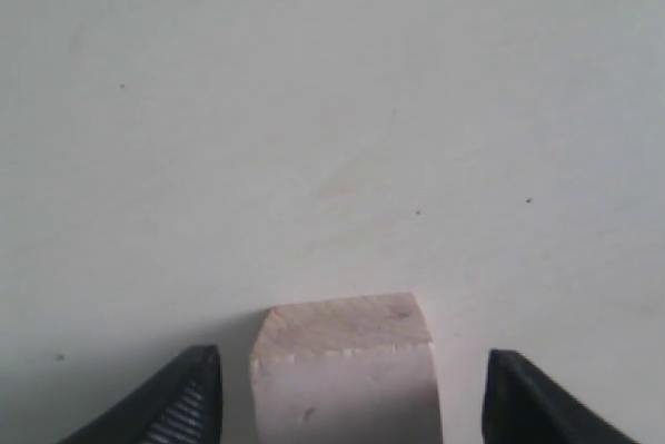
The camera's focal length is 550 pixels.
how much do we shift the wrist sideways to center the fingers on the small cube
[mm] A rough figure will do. left by 3
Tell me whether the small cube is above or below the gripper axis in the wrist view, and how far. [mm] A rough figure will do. up by 6
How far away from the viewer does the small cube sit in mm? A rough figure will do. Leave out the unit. 112
